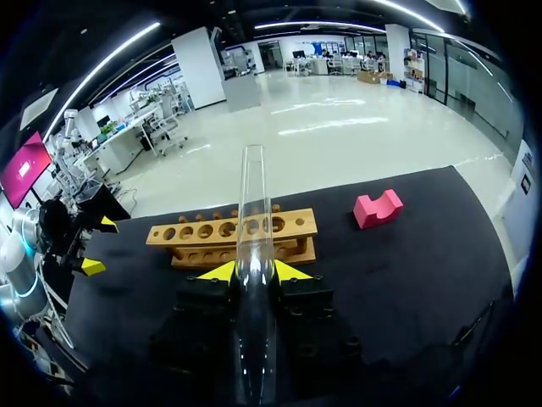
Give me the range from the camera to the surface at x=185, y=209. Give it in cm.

158.9cm

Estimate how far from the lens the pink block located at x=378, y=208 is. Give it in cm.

25.2cm

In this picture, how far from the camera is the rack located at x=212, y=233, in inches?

8.4in

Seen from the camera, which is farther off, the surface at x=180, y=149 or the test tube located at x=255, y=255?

The surface at x=180, y=149

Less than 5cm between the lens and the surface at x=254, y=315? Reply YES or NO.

NO

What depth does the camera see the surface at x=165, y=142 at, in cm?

288.4cm

